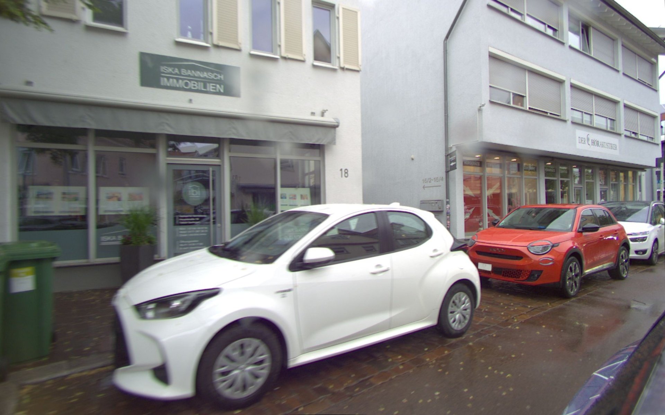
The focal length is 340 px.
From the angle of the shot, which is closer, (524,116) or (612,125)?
(524,116)

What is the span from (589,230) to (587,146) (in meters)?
9.07

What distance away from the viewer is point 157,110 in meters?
6.18

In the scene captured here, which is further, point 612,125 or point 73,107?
point 612,125

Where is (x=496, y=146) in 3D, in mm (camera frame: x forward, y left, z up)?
(10834, -5295, 1737)

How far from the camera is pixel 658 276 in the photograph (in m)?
7.28

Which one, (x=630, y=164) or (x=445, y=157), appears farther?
(x=630, y=164)

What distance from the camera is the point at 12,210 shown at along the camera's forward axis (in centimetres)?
555

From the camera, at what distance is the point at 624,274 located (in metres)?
7.04

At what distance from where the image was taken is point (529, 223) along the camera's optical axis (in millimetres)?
7724

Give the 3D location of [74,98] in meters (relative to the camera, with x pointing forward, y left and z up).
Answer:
(5.61, 4.14, 1.66)

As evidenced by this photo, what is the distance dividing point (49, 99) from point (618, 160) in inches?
802

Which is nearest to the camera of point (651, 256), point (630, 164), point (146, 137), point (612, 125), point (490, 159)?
point (146, 137)

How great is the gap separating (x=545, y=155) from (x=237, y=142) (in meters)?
11.0

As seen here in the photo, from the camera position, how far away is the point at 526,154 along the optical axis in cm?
1181

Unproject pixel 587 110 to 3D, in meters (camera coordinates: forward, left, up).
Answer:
(13.75, -10.39, 3.58)

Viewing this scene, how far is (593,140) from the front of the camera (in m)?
13.4

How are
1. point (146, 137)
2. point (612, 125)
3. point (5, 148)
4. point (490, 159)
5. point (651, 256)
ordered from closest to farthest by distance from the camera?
point (5, 148), point (146, 137), point (651, 256), point (490, 159), point (612, 125)

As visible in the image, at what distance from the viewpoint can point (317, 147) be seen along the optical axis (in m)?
8.24

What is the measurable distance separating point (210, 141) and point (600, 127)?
14.9 m

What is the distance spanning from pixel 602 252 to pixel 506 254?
2.10m

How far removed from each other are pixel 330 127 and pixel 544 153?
953 centimetres

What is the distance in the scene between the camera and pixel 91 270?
5859 millimetres
